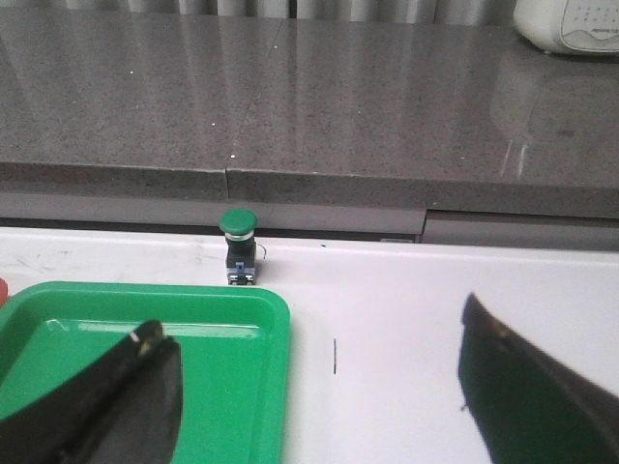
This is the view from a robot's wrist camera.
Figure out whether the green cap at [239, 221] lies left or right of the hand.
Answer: left
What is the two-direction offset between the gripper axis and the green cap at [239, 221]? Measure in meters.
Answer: 0.073 m left and 0.098 m down
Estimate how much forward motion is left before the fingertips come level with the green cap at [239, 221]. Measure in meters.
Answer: 0.349 m
